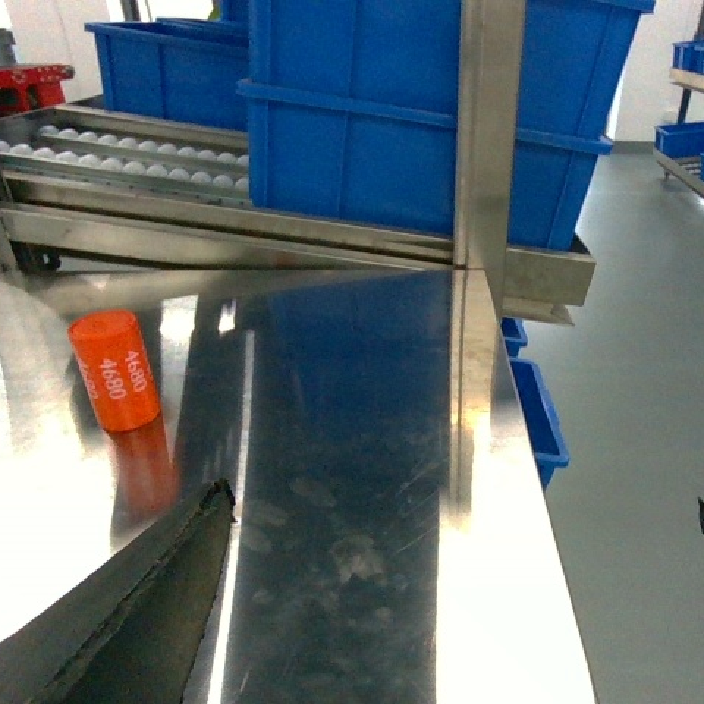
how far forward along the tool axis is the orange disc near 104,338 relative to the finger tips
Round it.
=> 0.29m
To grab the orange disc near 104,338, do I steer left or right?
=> left
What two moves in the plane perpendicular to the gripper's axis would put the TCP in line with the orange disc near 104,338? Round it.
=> left: 0.23m, then down: 0.12m
